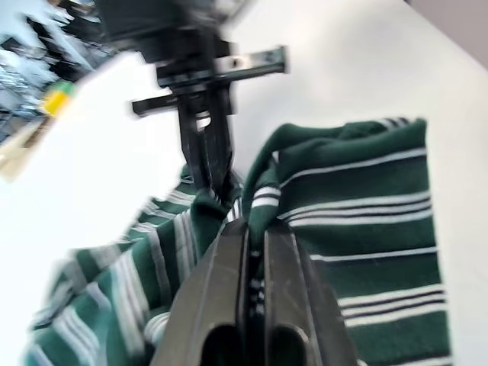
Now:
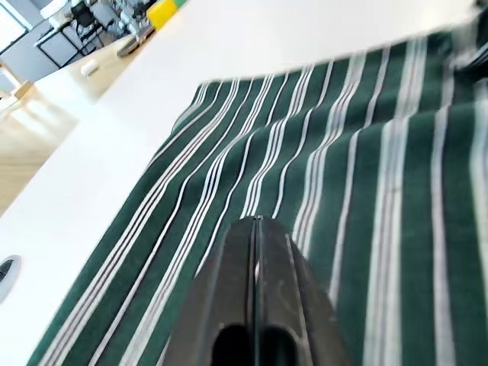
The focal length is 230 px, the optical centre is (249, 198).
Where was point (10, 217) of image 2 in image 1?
out of view
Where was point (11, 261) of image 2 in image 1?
out of view
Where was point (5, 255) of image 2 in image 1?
out of view
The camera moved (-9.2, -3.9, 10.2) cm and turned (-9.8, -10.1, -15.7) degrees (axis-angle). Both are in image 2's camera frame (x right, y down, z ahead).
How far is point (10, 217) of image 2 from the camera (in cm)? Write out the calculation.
In image 1: out of view, so can't triangulate
Depth ≈ 26.6 cm
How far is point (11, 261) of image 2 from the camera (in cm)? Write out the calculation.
In image 1: out of view, so can't triangulate
Depth ≈ 21.6 cm
